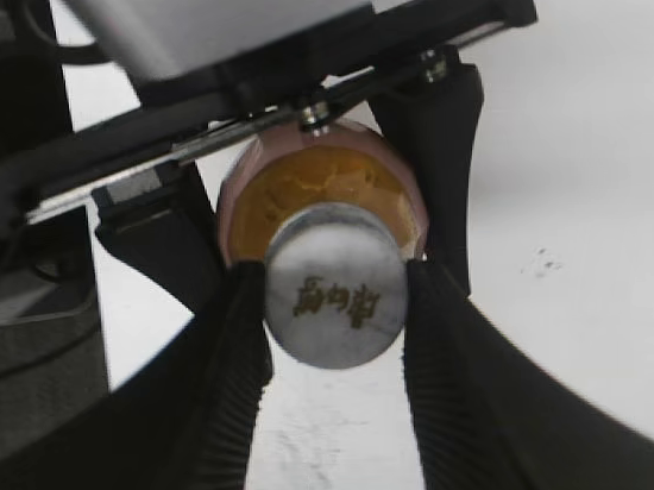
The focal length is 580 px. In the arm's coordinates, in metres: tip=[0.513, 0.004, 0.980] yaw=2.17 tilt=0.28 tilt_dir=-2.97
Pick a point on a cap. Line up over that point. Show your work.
Cap: at (337, 300)
Spot straight below the gripper: (337, 307)
Gap right in the image ≈ -0.001 m
Gap up in the image ≈ 0.006 m
Image right, in the arm's axes = (cos(yaw), sin(yaw)) = (cos(2.17), sin(2.17)) = (-0.564, 0.826)
Image up, in the arm's axes = (-sin(yaw), cos(yaw)) = (-0.826, -0.564)
Move = gap right × image right + gap up × image up = -0.001 × (-0.564, 0.826) + 0.006 × (-0.826, -0.564) = (-0.004, -0.004) m
Goal = tip + move = (0.513, 0.004) + (-0.004, -0.004) = (0.509, 0.000) m
Distance to move = √((-0.004)² + (-0.004)²) = 0.006 m
Lined up already (within 0.02 m)? 0.006 < 0.02, so yes
